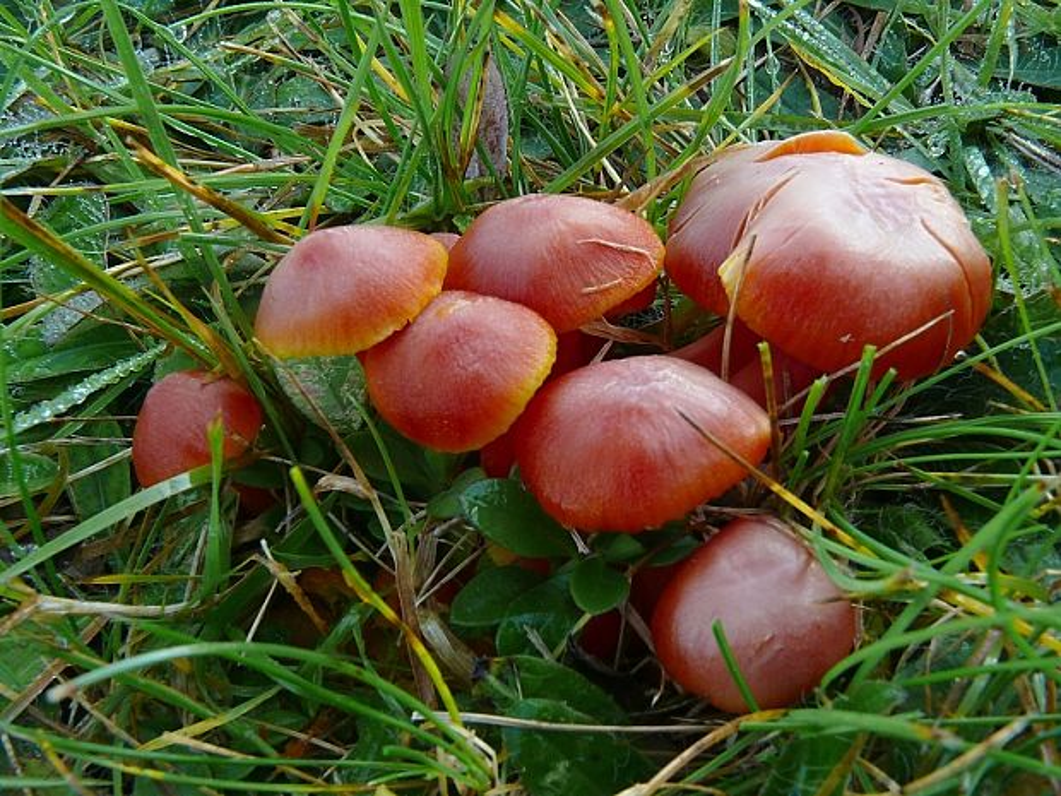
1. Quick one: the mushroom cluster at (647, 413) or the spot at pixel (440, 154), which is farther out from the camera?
spot at pixel (440, 154)
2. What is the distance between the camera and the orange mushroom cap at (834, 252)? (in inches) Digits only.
8.8
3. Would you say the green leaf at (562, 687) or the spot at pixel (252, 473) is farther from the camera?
spot at pixel (252, 473)
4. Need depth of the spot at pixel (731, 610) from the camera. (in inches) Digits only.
8.3
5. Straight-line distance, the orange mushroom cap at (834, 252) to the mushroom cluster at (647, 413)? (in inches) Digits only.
1.5
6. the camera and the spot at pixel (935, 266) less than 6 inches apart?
no
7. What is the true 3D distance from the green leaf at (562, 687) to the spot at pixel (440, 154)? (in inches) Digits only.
4.2
